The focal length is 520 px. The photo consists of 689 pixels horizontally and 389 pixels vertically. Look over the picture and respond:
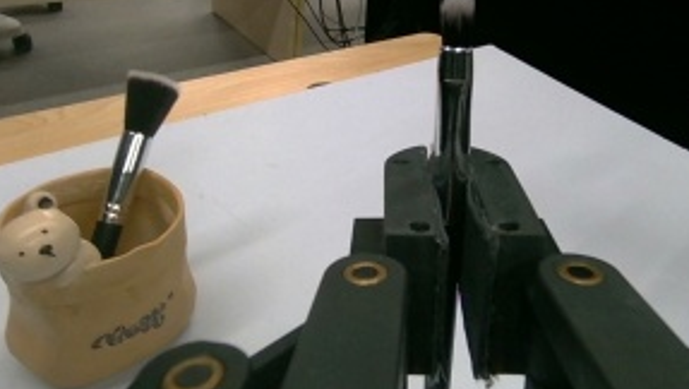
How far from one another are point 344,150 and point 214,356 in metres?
0.388

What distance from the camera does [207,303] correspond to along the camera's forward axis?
31.2cm

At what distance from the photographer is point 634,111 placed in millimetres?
1127

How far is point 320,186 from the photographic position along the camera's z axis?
40.5 centimetres

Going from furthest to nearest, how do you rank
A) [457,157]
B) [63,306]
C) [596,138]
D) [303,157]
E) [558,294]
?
[596,138] > [303,157] > [63,306] > [457,157] > [558,294]

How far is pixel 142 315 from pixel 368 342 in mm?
223

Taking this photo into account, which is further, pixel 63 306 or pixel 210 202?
pixel 210 202

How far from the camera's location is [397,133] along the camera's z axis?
0.476 m

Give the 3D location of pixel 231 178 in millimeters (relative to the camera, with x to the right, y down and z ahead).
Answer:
(-84, -12, 401)

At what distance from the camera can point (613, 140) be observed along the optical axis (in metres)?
0.511

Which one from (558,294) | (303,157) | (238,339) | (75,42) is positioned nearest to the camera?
(558,294)

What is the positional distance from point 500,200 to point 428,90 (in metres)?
0.479

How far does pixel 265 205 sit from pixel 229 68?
152.2cm

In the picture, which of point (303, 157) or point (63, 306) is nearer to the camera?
point (63, 306)

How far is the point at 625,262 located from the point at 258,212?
0.270 metres

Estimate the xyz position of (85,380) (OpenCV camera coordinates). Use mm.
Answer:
(-121, 87, 261)

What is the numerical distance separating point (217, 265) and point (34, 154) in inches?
7.99

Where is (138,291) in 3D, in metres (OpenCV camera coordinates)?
(-0.093, 0.043, 0.248)

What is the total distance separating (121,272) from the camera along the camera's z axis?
0.777 ft

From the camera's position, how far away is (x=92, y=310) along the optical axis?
238 mm

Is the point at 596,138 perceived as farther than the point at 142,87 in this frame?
Yes

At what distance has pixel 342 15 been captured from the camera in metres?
1.948

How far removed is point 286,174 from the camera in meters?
0.411
